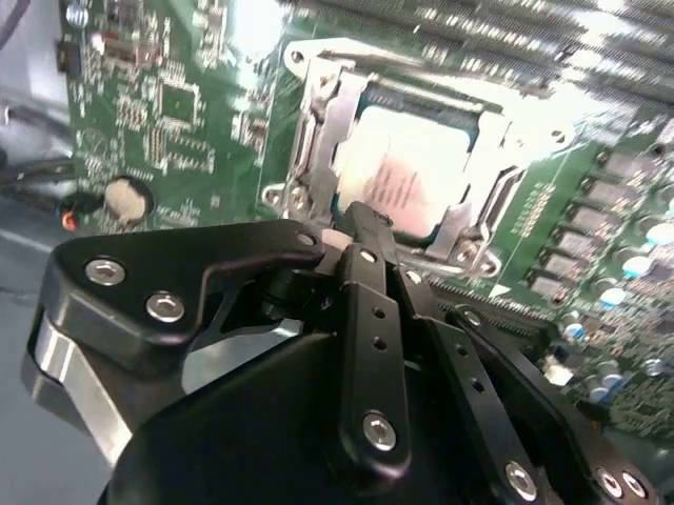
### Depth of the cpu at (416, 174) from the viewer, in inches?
Roughly 6 inches from the viewpoint.

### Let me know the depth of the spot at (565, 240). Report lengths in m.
Depth: 0.15 metres.

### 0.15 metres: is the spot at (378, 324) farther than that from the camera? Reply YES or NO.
NO

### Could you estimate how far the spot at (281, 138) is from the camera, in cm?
Approximately 17 centimetres.

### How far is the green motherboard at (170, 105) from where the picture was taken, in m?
Its depth is about 0.17 metres.

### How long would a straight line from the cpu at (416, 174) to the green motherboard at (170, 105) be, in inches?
Around 4 inches, point to point.

